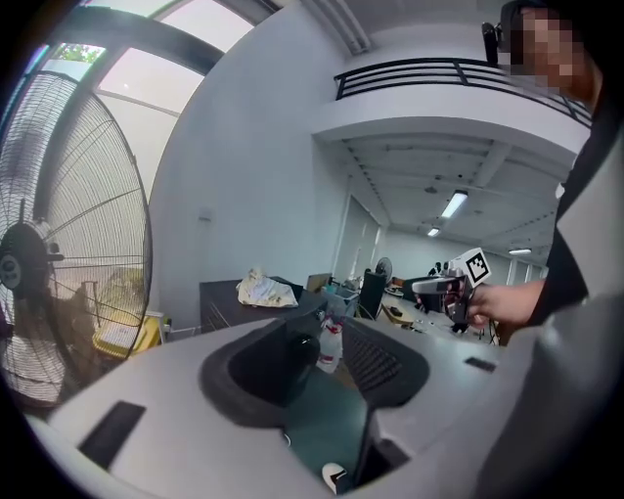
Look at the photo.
By what amount is the point at (398, 261) deeper than the point at (224, 294)? No need to be exact. 4.4 m.
Which one is less deep in the scene, the point at (323, 187) or the point at (334, 284)? The point at (323, 187).
How far back from the lens is the point at (445, 228)? No need to be exact. 3.9 m.
